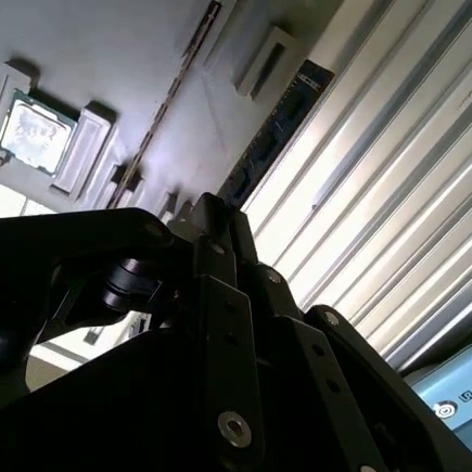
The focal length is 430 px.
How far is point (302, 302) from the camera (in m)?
0.31
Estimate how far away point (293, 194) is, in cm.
26.7
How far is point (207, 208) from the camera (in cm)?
14.3
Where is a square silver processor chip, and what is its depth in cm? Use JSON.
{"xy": [37, 134], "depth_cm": 23.8}
